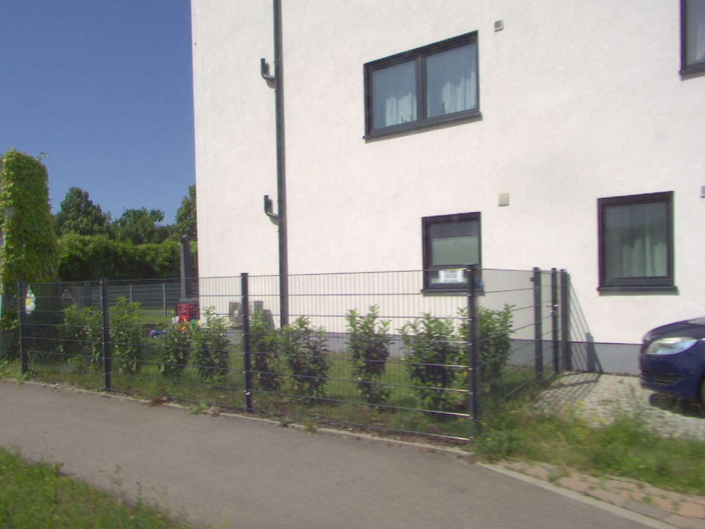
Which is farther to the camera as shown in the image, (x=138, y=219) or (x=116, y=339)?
(x=138, y=219)

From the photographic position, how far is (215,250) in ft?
39.3

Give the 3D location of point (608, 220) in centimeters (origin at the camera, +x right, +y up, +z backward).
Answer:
(375, 62, -784)

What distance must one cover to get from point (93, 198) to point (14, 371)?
54.9 m

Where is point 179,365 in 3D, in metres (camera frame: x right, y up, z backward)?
(-2.31, -1.28, -6.78)

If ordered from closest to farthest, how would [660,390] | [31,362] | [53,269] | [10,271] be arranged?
[660,390] < [31,362] < [10,271] < [53,269]

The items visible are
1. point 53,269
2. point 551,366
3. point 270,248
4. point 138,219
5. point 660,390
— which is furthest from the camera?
point 138,219

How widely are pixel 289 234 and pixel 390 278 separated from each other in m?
2.53

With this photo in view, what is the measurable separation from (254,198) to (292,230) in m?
1.26

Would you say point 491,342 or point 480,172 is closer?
point 491,342

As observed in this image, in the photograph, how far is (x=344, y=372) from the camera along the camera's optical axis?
772 centimetres

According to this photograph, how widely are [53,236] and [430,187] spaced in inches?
273

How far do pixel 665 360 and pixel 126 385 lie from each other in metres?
6.42

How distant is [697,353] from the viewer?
507 cm

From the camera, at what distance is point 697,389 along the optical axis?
5030mm

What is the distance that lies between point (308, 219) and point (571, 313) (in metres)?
5.21

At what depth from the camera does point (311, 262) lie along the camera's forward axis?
1053 cm

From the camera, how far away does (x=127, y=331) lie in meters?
7.35

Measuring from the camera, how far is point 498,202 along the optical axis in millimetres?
8566

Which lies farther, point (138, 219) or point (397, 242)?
point (138, 219)

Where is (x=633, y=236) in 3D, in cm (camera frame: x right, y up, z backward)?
(407, 38, -776)

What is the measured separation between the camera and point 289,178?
1082 cm

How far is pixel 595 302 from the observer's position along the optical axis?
778 centimetres
